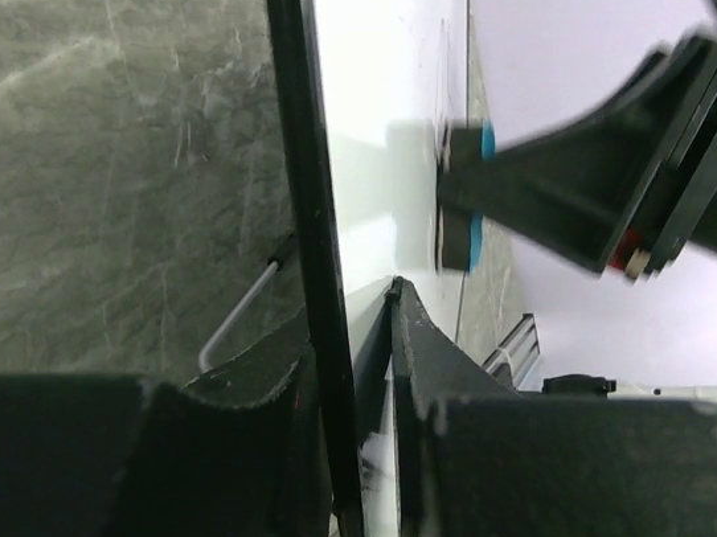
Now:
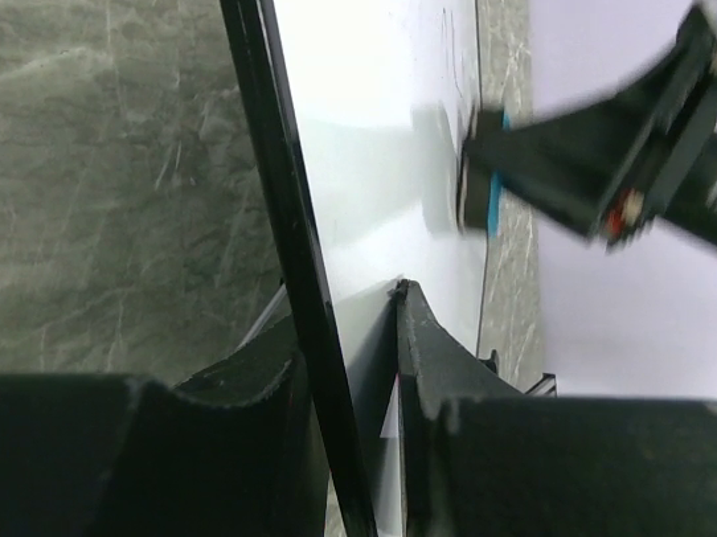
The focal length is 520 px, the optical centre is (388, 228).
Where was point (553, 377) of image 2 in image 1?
[532, 316]
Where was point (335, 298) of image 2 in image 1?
moved
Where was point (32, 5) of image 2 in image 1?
[41, 0]
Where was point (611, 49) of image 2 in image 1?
[546, 0]
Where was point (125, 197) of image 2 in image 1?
[150, 178]
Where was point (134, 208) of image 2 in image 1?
[160, 187]
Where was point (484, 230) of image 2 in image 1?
moved
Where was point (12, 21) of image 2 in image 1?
[26, 17]
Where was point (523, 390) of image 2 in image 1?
[508, 330]
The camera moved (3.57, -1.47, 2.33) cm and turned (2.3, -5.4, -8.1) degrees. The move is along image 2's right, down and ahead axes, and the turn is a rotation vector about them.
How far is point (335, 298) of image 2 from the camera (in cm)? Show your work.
Match in image 1: it moved, so can't triangulate
Estimated depth ~ 9.2 cm
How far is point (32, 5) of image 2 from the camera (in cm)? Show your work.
Match in image 1: (41, 0)
Lens distortion: small
Corrected for the turn = (41, 0) rotated by (-2.3, 5.4, 8.1) degrees = (144, -4)
Disparity in x = 144 - 32 = 112 px
Pixels from centre = 144 - 388 = -244 px
Depth = (focal length * move right - pixels from centre * move ahead) / disparity = (520 * 3.57 - (-244) * 2.33) / 112 = (1856.4 - (-568.52)) / 112 = 2424.92 / 112 = 21.7 cm
